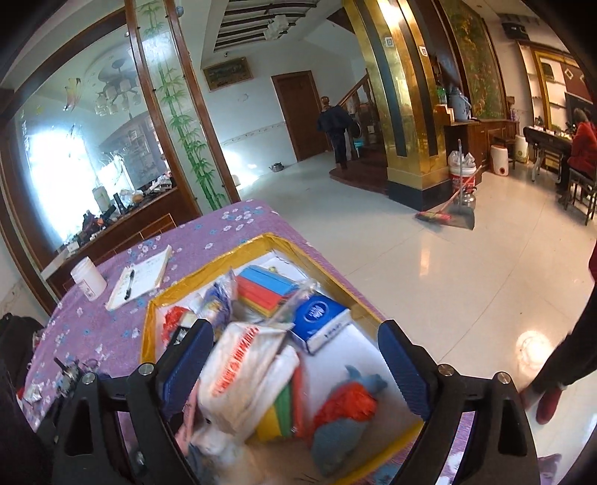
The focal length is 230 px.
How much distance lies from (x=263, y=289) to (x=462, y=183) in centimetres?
218.2

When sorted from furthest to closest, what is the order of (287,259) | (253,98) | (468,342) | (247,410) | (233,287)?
(253,98) → (468,342) → (287,259) → (233,287) → (247,410)

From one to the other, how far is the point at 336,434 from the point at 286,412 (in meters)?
0.046

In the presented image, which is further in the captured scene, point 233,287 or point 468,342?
point 468,342

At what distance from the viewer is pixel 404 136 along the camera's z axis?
1593 millimetres

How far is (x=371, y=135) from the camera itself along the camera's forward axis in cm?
295.6

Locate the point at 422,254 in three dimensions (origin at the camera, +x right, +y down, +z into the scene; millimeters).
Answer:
(881, -25, 1402)

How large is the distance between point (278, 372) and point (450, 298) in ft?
4.105

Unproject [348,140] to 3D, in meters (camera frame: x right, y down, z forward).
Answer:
(0.791, -1.720, 2.985)

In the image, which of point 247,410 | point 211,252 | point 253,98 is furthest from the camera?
point 253,98

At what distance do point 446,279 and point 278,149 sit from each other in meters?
4.265

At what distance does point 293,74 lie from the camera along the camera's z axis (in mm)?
3774

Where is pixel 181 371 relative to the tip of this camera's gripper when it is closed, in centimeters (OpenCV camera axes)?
(-4.4, 0.7, -5.7)

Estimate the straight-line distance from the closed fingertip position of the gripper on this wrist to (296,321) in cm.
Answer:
7.9

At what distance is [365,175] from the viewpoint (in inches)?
102.16

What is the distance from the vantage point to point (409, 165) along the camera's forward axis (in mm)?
1720

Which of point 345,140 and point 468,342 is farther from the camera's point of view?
point 345,140

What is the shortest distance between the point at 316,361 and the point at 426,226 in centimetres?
180.8

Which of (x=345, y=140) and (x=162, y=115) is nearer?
(x=162, y=115)

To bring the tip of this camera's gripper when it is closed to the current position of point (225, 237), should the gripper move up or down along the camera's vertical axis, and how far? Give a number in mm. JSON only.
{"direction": "up", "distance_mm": 84}

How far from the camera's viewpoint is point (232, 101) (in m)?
3.627

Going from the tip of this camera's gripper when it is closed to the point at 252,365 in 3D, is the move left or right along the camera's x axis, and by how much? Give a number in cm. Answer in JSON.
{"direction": "left", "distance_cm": 3.6}

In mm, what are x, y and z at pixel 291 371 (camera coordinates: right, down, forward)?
(-3, 91, 168)

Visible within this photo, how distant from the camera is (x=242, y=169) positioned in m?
4.287

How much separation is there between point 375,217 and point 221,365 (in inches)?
79.23

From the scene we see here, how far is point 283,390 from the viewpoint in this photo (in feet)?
0.529

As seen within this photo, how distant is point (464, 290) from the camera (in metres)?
1.045
